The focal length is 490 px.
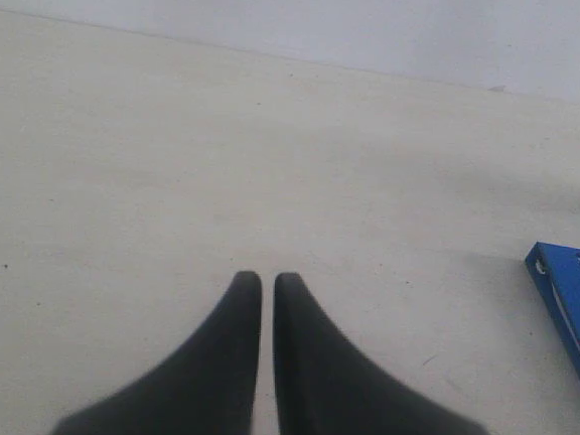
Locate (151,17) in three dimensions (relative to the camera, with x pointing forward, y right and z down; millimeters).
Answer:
(610, -174, -251)

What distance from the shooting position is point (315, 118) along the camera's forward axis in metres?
0.543

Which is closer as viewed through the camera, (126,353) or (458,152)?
(126,353)

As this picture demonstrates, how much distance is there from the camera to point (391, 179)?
0.479 m

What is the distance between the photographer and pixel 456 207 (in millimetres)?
465

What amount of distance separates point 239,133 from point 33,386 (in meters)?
0.296

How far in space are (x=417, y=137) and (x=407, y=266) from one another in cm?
21.2

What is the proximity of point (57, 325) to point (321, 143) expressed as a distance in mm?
305

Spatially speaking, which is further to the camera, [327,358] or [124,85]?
[124,85]

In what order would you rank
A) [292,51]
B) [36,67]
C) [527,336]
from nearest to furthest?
1. [527,336]
2. [36,67]
3. [292,51]

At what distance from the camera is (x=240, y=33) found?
62.5cm

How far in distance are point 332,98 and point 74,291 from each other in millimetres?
384

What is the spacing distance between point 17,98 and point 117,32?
197mm

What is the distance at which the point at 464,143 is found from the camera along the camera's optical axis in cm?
56.4

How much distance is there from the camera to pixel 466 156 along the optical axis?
54.1 cm

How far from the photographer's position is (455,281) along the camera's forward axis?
0.390 metres

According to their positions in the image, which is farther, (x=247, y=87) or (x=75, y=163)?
(x=247, y=87)

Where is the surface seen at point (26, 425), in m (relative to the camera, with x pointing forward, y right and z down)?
(0.249, -0.130, 0.103)

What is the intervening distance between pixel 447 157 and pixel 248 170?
225 mm

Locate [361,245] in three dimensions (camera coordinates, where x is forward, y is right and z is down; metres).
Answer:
(0.399, 0.057, 0.022)

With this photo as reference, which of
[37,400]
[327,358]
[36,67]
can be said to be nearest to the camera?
[327,358]

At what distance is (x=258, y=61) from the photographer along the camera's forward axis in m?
0.627

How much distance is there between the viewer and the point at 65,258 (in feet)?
1.088
